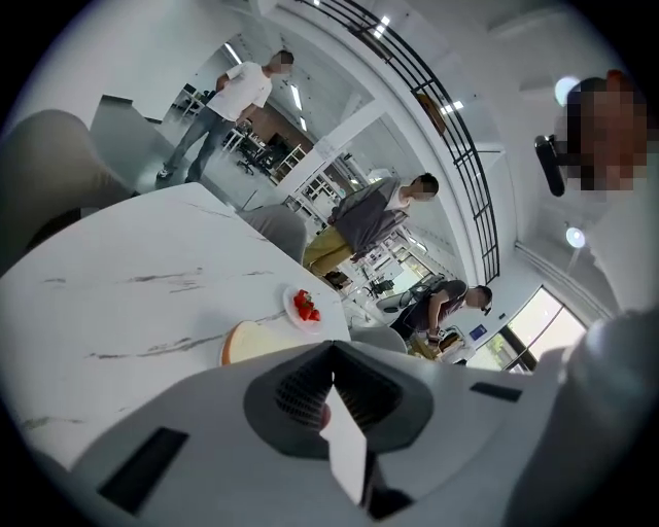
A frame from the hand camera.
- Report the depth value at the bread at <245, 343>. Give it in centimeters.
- 22.6 cm
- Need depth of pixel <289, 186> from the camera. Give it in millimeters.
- 1825 mm
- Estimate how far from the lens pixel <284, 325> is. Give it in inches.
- 12.9 in
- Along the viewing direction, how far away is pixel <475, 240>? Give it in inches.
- 92.2 in
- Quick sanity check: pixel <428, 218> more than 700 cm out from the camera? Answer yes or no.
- No
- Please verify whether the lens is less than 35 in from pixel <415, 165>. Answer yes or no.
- No
